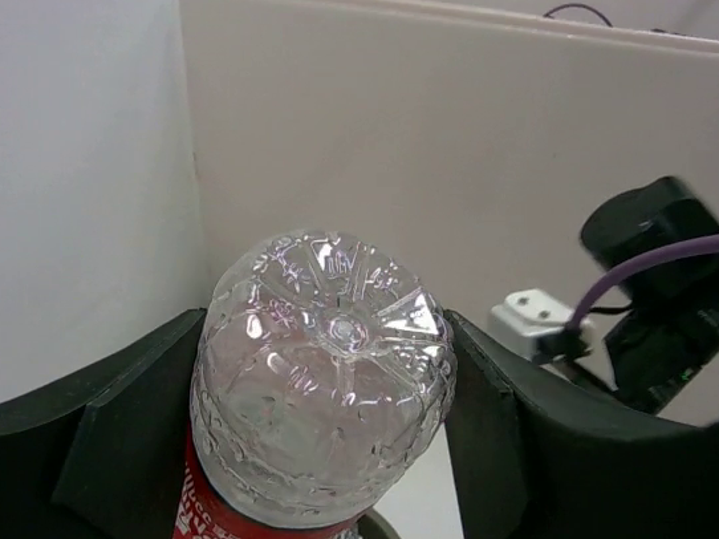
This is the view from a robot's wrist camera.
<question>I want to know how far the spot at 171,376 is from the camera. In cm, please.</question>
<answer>11.5 cm</answer>
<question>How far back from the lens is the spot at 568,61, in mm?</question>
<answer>610 mm</answer>
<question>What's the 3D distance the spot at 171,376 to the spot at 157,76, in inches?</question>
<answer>28.3 in</answer>
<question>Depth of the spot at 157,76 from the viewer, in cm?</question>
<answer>72.0 cm</answer>
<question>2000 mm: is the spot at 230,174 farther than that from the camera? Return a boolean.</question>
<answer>false</answer>
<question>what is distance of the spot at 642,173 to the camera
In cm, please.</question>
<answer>65.7 cm</answer>
